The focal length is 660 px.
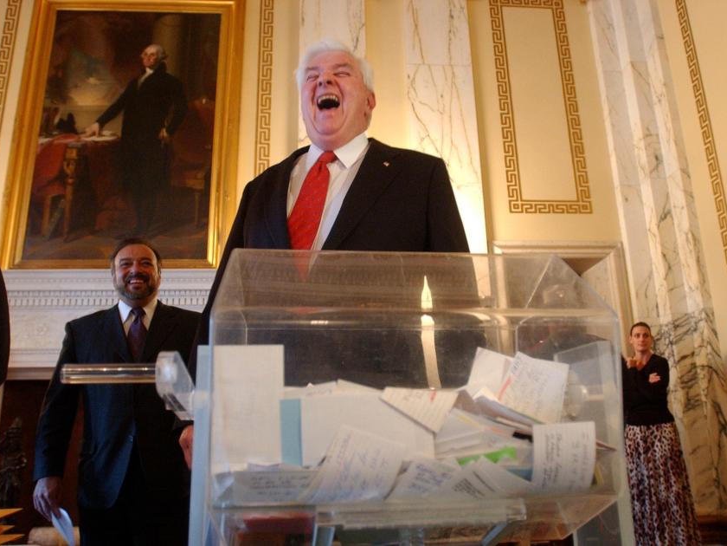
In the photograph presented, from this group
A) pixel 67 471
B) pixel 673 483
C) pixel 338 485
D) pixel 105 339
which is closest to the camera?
pixel 338 485

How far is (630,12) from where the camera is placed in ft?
18.8

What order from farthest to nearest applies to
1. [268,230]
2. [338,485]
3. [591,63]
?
[591,63], [268,230], [338,485]

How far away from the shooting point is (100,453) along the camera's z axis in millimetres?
2293

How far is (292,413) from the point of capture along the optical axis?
2.29 feet

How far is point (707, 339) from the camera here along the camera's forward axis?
4.61 m

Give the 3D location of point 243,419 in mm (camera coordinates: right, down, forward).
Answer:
(-126, 153, 697)

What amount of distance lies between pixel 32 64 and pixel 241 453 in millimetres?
5828

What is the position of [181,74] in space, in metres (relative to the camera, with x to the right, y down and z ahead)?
(-1.55, -1.69, 5.67)

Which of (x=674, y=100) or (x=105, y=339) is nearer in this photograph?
(x=105, y=339)

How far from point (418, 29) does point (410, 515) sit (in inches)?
218

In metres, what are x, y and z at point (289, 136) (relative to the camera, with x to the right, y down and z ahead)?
(-0.60, -1.11, 5.39)

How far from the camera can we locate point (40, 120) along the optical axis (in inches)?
214

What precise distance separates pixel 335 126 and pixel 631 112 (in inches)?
189

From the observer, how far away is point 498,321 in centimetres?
86

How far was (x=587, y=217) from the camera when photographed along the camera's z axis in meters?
5.40

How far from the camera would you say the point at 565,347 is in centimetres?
85

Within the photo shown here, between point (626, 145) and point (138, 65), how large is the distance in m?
4.21

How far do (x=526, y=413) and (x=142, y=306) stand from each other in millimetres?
2244

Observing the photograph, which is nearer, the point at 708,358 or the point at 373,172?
the point at 373,172

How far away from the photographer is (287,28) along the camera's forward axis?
19.0 ft

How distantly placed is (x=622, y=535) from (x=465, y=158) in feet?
15.4

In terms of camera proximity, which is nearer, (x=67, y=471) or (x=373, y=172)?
(x=373, y=172)
